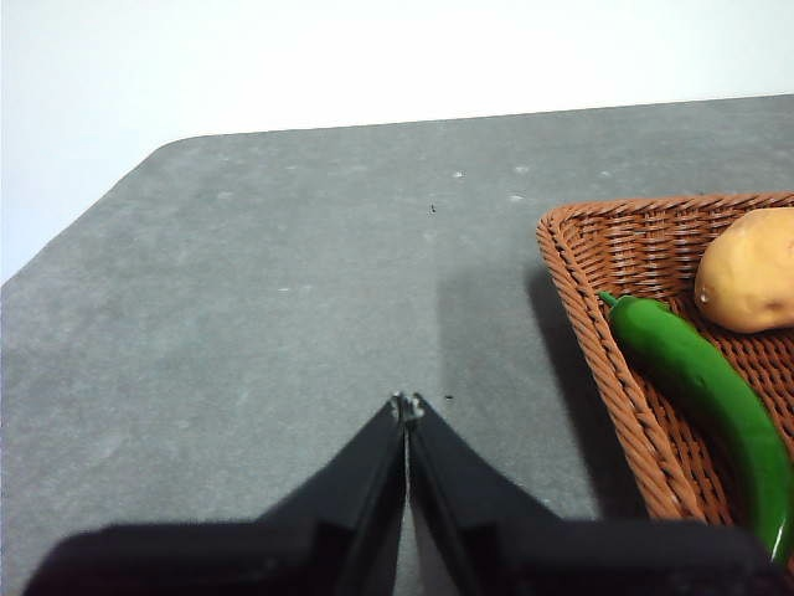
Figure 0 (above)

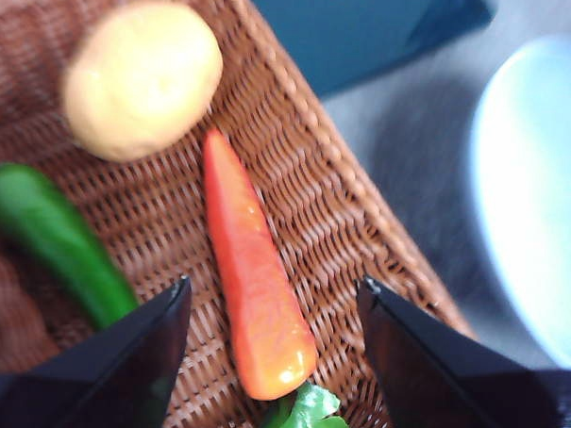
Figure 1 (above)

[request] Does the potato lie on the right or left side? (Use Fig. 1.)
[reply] Left
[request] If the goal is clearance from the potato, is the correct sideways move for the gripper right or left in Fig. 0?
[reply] Left
